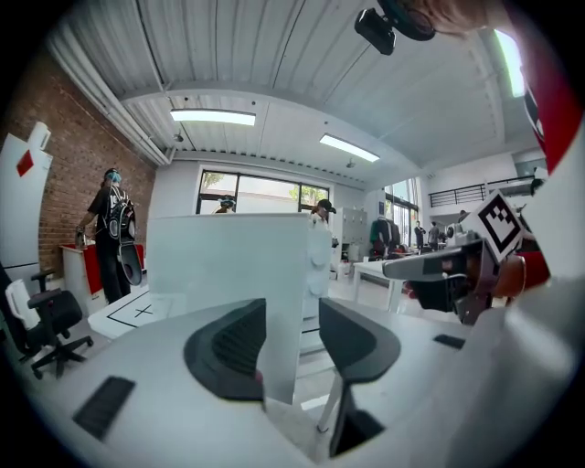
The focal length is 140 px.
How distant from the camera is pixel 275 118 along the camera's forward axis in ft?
5.856

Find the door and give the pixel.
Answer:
(228, 265)

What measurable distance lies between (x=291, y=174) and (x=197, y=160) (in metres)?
2.240

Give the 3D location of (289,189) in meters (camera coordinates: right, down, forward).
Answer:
(-0.114, -1.167, 3.546)

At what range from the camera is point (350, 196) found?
3.954 metres

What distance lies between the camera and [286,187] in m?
3.524

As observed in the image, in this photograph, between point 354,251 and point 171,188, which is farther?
point 354,251

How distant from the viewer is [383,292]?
93.54 inches

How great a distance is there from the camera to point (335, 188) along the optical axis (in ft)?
12.374

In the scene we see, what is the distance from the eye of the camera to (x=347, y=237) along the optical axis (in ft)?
10.928

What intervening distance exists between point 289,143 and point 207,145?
1714 mm

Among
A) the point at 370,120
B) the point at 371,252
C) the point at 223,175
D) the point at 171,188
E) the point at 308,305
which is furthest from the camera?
the point at 371,252

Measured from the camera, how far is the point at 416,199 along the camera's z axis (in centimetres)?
517.5

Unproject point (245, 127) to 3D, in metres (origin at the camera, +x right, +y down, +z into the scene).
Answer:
(-0.828, -1.830, 1.956)

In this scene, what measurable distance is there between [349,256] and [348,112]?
3.036 m

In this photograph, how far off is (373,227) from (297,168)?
10.049 feet

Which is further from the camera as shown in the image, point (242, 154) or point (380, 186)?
point (380, 186)

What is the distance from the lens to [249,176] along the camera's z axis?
320.1 centimetres
